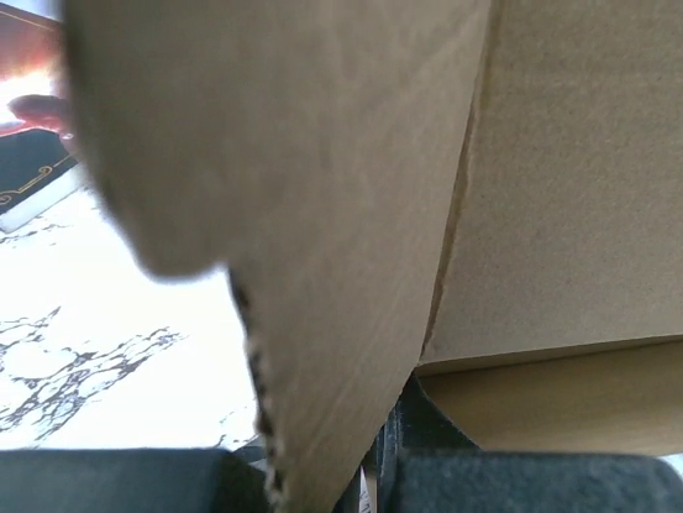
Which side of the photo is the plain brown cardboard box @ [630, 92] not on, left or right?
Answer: Left
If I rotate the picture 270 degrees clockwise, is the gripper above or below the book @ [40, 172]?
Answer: Above
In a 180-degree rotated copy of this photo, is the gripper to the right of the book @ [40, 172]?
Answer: No
